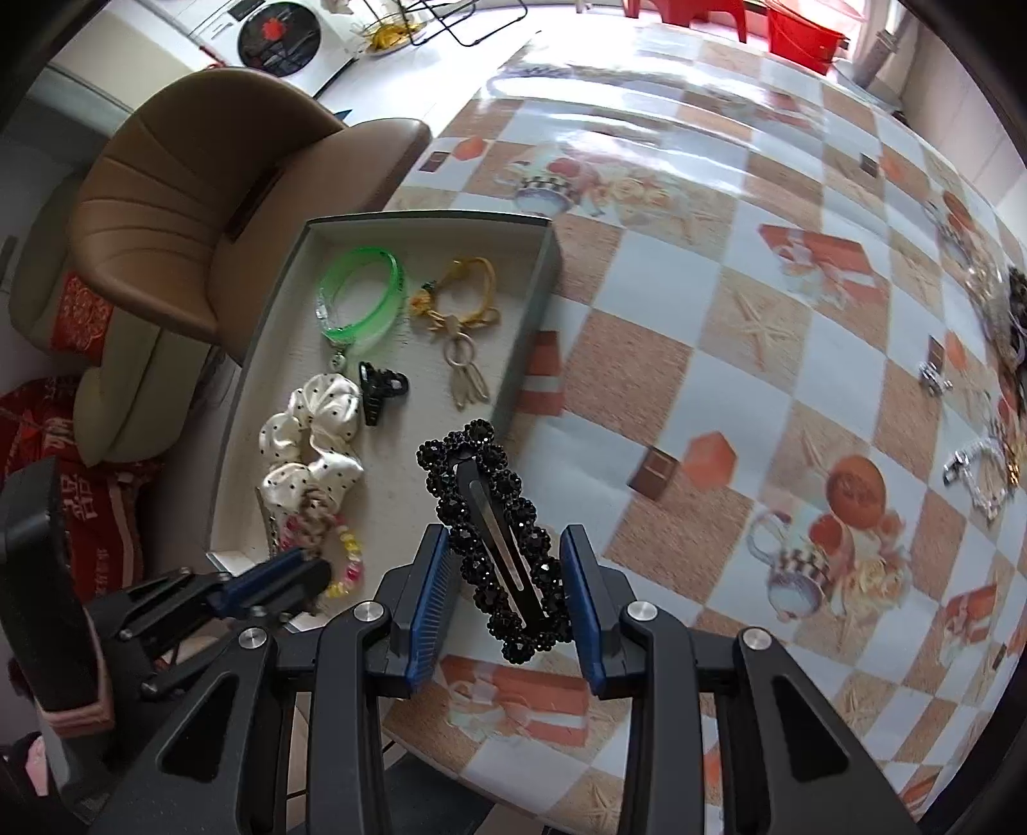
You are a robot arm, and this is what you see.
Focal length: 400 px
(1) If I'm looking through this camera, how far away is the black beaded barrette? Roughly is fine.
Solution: 12 cm.
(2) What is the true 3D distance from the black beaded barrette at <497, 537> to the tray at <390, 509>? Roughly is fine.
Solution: 14 cm.
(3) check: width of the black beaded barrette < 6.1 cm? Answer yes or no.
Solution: Yes.
